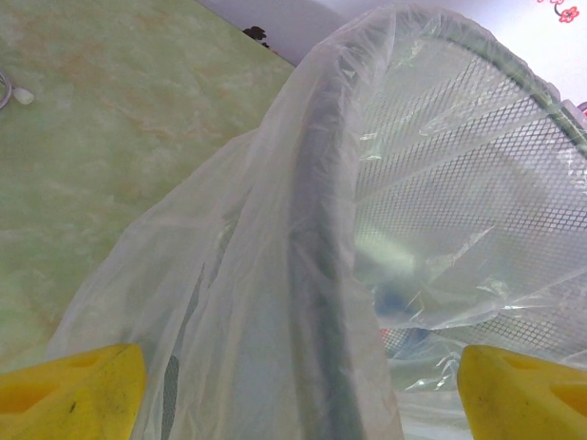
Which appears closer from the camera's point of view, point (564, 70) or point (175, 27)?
point (175, 27)

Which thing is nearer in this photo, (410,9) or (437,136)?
(410,9)

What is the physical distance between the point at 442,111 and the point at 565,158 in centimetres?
8.3

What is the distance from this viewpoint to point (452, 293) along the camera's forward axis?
10.62 inches

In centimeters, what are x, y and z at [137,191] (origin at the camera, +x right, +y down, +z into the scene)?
(-14.4, -2.6, 34.5)

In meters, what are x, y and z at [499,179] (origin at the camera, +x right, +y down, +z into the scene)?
(0.128, -0.025, 0.230)

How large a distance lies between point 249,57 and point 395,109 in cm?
36.9

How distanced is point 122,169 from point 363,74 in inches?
11.75

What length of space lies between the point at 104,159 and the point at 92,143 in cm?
1.7

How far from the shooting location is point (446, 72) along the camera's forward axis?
0.177 meters

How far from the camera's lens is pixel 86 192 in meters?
0.319

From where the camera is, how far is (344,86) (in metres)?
0.097

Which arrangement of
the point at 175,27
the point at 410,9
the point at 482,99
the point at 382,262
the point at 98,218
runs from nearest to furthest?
the point at 410,9
the point at 482,99
the point at 382,262
the point at 98,218
the point at 175,27

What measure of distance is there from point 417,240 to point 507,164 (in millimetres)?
76

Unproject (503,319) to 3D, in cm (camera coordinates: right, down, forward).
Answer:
(14.8, 7.0, 25.8)

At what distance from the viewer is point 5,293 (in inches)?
10.31

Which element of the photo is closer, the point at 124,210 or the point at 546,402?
the point at 546,402

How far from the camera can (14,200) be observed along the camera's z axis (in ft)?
0.939

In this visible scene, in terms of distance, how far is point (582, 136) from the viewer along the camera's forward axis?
20.7 centimetres

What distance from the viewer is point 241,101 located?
464mm

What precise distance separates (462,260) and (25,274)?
31.6 cm

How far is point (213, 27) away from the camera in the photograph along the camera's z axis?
48.5 centimetres

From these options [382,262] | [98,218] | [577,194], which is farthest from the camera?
[98,218]
